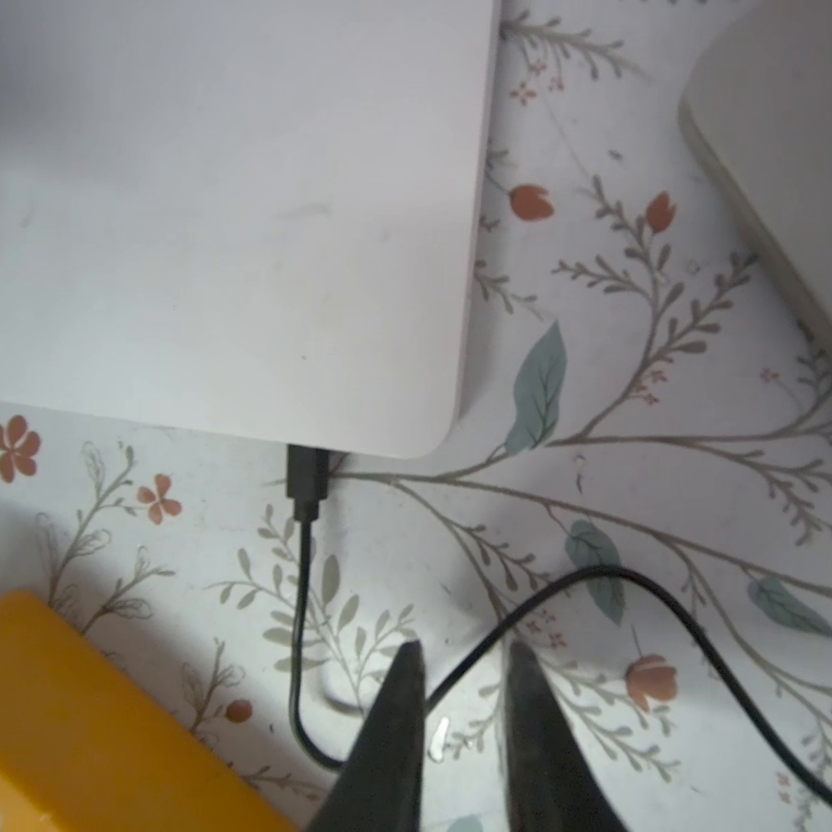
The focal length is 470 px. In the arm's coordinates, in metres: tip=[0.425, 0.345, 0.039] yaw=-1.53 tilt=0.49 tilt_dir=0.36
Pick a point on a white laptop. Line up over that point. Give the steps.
White laptop: pixel (129, 216)
Where the gripper would land: (479, 633)
Gap right in the picture ≈ -0.077 m
Gap up in the picture ≈ 0.090 m
Picture right, in the arm's axes = (cos(yaw), sin(yaw)) = (cos(-1.53), sin(-1.53)) = (0.041, -0.999)
Picture up, in the arm's axes = (-sin(yaw), cos(yaw)) = (0.999, 0.041)
Move = gap right × picture right + gap up × picture up = -0.077 × (0.041, -0.999) + 0.090 × (0.999, 0.041) = (0.087, 0.081) m
Goal = tip + move = (0.425, 0.345) + (0.087, 0.081) = (0.512, 0.426) m
Distance to move = √(0.087² + 0.081²) = 0.119 m
Already lined up (within 0.02 m)? 0.119 ≥ 0.02, so no
